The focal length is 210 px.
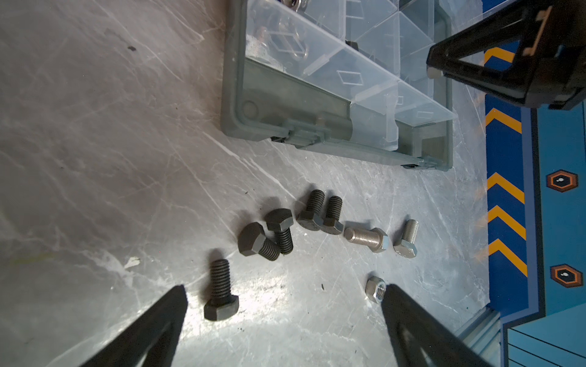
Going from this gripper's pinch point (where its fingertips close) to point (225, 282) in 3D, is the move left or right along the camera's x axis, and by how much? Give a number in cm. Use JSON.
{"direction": "left", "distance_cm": 4.2}

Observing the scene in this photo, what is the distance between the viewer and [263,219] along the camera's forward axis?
0.178 metres

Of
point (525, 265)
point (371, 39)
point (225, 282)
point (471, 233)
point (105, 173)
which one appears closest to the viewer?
point (105, 173)

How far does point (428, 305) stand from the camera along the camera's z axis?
0.331 m

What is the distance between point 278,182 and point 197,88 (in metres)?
0.094

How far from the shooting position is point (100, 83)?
0.400 feet

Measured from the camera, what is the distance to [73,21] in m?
0.116

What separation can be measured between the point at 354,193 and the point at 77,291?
239 mm

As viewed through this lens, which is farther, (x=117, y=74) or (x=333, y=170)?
(x=333, y=170)

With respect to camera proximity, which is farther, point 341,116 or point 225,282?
point 341,116

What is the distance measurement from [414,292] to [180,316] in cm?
34.1

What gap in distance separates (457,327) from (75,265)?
568mm

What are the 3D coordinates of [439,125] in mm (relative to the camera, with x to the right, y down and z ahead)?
(214, -71, 285)

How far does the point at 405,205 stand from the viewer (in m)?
0.301

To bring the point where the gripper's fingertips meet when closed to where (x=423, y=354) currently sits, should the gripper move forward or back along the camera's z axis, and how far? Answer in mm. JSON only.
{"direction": "back", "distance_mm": 17}

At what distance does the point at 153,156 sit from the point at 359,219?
0.216 m

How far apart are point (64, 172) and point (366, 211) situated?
0.870ft

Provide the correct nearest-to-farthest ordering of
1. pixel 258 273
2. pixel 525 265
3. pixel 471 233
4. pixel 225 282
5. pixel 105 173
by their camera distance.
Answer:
pixel 105 173, pixel 225 282, pixel 258 273, pixel 471 233, pixel 525 265

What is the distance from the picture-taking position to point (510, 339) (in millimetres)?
520

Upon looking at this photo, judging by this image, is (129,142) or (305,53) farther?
(305,53)

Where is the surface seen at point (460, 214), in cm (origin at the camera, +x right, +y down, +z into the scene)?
(35.1, 6.5, 41.2)

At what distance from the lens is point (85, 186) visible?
118mm

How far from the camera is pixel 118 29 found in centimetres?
12.7

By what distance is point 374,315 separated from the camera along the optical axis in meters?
0.257

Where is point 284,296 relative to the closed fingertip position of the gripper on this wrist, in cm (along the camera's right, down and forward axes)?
(0.0, 4.9, 9.3)

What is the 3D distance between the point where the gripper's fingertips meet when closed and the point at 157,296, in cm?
9.5

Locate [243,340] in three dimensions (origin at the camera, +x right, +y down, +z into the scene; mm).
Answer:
(-34, 121, 166)
